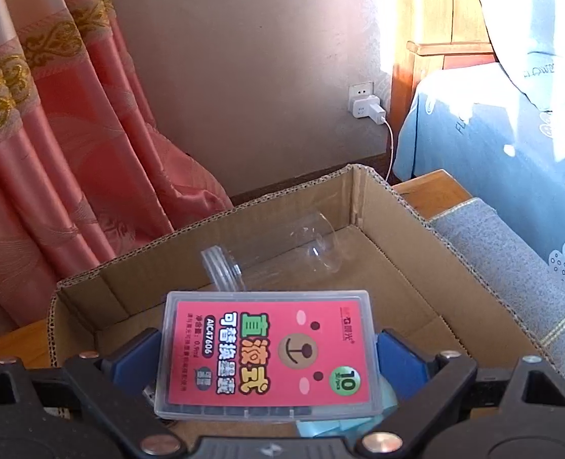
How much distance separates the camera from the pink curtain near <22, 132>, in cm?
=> 27.5
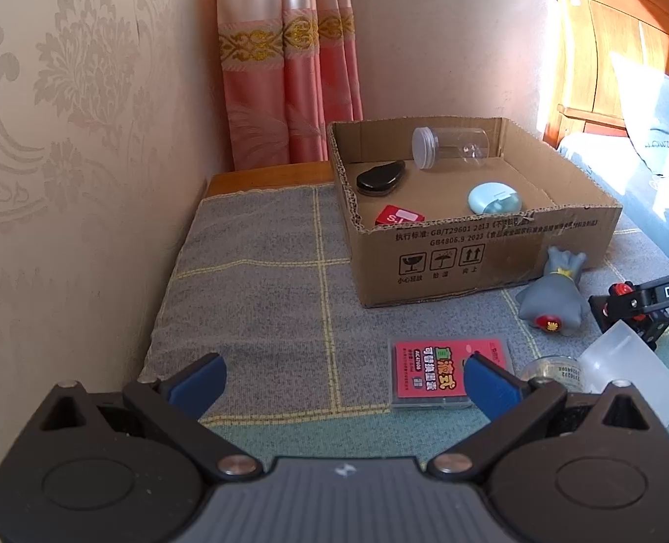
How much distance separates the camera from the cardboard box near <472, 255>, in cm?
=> 26.6
